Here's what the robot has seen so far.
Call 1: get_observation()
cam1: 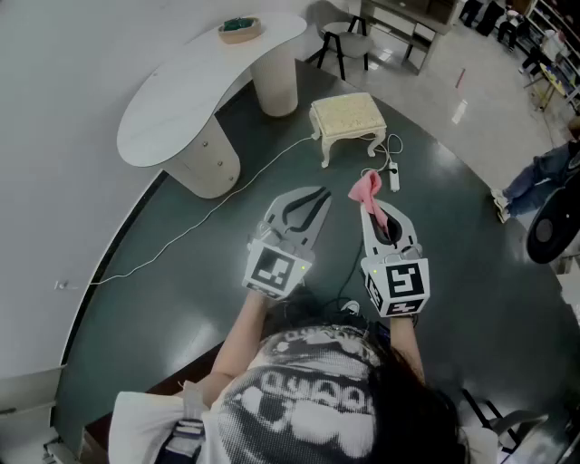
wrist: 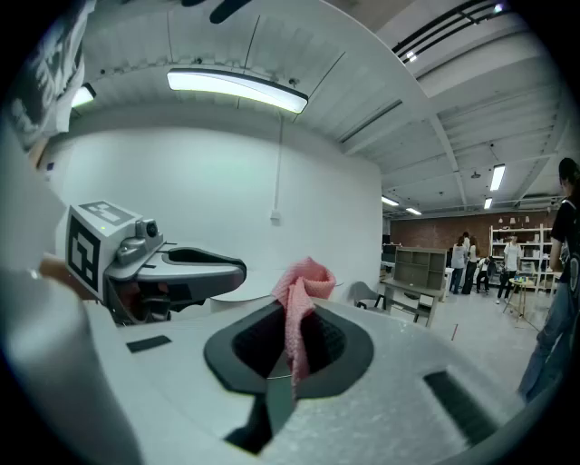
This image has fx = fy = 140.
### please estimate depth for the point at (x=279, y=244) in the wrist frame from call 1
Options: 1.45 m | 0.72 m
1.45 m

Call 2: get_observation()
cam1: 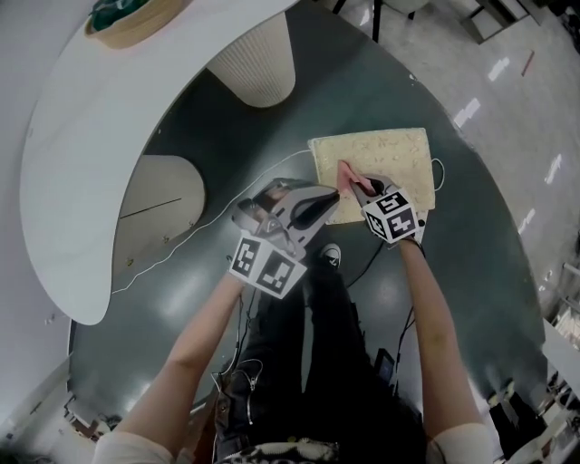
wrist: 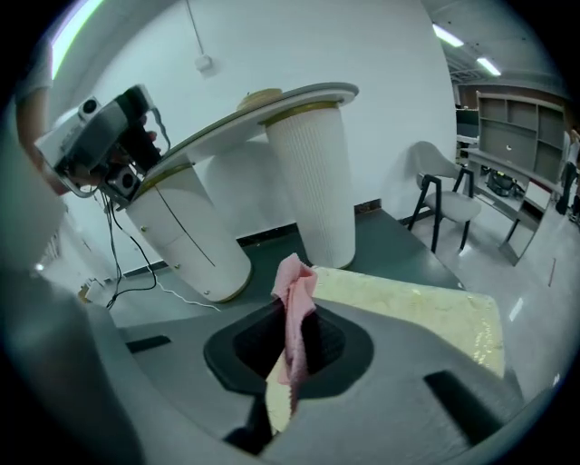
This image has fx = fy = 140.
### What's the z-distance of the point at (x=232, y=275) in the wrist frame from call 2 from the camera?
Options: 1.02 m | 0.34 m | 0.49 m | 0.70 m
0.70 m

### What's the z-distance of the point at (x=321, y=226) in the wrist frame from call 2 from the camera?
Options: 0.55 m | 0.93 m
0.55 m

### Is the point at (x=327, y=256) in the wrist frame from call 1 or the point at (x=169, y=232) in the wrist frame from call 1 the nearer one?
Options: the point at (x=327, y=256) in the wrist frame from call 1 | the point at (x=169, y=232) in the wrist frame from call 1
the point at (x=169, y=232) in the wrist frame from call 1

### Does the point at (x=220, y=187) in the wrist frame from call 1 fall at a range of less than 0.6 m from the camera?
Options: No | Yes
No

